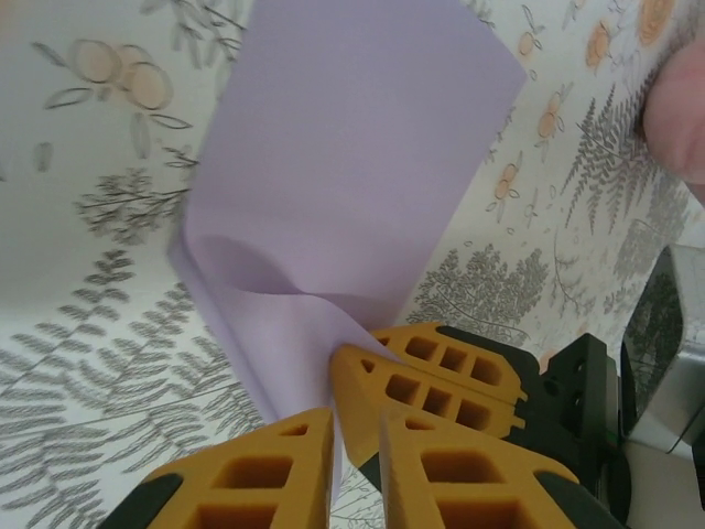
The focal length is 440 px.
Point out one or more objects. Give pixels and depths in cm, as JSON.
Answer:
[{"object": "paper", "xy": [342, 175], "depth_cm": 13.6}]

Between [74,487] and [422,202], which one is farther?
[422,202]

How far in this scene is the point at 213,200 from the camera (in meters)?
0.11

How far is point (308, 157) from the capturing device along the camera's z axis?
12.6 centimetres

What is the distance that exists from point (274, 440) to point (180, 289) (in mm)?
59

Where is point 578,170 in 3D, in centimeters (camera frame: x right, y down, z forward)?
(12.6, -5.1, 23.4)

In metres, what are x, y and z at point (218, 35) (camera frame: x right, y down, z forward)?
(-0.030, -0.053, 0.099)

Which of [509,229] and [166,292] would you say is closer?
[166,292]

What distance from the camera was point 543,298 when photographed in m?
0.27

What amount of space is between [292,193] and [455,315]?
118 mm

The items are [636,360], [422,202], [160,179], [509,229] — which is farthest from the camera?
[509,229]

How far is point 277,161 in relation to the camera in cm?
12.0

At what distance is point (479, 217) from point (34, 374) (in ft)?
0.55

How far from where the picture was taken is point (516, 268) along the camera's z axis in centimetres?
23.2

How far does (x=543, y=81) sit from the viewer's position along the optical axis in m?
0.18

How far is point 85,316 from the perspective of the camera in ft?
0.34

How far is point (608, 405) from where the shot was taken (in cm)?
14.7

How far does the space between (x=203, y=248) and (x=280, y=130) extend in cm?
3.8
